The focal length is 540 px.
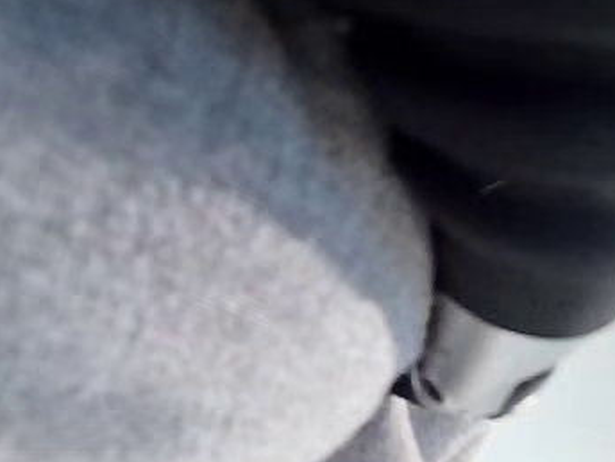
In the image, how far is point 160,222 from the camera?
0.216 feet

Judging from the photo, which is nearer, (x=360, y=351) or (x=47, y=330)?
(x=47, y=330)

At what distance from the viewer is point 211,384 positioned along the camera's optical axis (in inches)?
2.83

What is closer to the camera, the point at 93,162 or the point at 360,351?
the point at 93,162

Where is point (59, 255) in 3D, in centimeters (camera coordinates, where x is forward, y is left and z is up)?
(6.0, 2.8, -0.3)

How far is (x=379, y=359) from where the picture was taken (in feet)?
0.279

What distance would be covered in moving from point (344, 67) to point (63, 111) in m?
0.039

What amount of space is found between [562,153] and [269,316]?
1.64 inches

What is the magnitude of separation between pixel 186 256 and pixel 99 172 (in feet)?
0.047

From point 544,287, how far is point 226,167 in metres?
0.048

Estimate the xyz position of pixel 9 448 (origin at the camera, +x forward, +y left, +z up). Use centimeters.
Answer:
(5.8, 3.4, -2.5)

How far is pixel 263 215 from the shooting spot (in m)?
0.074

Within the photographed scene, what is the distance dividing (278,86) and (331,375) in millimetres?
43

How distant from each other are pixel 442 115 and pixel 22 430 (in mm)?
63

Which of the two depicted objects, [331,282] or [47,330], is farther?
[331,282]

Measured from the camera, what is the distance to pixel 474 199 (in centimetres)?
7.7

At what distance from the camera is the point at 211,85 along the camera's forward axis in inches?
2.73

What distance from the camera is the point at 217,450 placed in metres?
0.075

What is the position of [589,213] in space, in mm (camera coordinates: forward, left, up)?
(71, -36, 2)

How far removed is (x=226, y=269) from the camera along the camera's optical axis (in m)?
0.071

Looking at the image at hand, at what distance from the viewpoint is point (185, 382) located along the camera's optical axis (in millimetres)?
70
